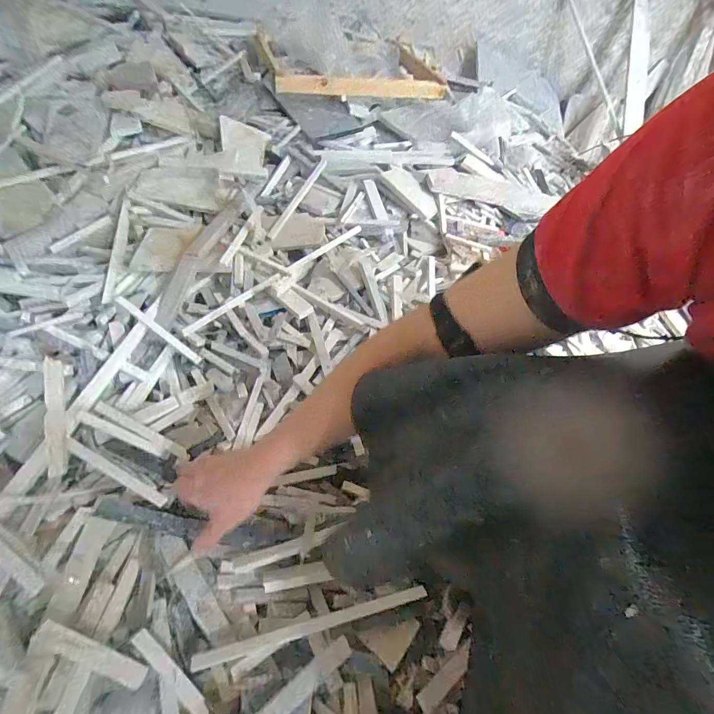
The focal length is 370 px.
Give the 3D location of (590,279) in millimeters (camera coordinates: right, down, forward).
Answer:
(140, -47, 219)

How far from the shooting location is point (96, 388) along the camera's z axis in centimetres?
55.0

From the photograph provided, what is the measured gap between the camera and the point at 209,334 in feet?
2.225

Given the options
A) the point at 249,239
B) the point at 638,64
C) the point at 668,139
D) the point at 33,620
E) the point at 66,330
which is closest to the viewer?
the point at 668,139

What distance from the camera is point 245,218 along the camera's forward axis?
85.2 cm

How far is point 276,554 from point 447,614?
228 mm

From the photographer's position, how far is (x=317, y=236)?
0.845 meters

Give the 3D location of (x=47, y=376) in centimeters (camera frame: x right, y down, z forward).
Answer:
(-45.6, 2.9, 53.8)

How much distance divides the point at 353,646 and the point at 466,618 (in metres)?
0.143

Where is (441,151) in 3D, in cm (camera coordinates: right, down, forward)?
(25.7, -62.1, 110.4)

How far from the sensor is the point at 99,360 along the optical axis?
0.582m

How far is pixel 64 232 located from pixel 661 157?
37.41 inches

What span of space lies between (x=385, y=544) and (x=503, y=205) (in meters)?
0.965

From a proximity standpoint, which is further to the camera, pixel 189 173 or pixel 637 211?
pixel 189 173

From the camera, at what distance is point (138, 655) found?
1.247 ft

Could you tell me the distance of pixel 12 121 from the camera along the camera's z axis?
0.961 meters

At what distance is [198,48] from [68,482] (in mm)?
1559

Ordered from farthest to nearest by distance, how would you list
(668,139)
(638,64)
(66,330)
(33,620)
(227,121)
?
(638,64) > (227,121) > (66,330) > (33,620) > (668,139)

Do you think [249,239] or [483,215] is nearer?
[249,239]

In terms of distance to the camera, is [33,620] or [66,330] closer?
[33,620]

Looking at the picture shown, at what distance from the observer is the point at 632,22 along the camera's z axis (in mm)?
1661

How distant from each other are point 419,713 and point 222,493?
323 millimetres

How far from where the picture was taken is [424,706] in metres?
0.404
